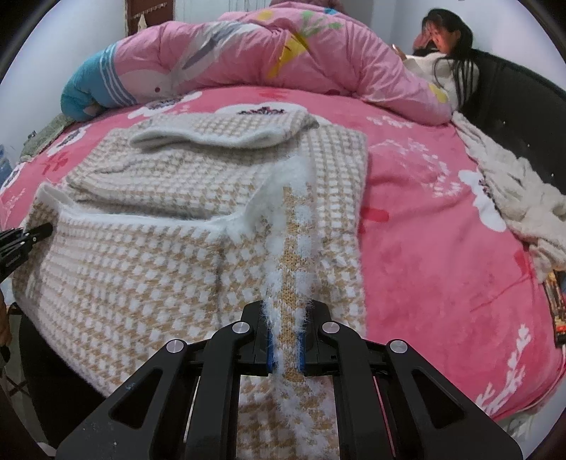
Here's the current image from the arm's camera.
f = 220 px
The surface at (429, 268) lies at roughly 18 centimetres from the camera.
The Euclidean distance from the surface at (118, 207) to the surface at (117, 226) measures 5 centimetres.
Taking depth into account, the surface at (107, 191) and the surface at (344, 248) are 26 centimetres apart.
The surface at (118, 207) has a depth from the camera of 18 centimetres.
The distance from the camera to the surface at (344, 248) is 17 centimetres.
The estimated distance from the surface at (411, 84) to the surface at (429, 268) is 55 centimetres.
The estimated depth of the surface at (411, 84) from the camera is 43 centimetres.
Of the surface at (117, 226) and the surface at (107, 191), the more remote from the camera is the surface at (107, 191).
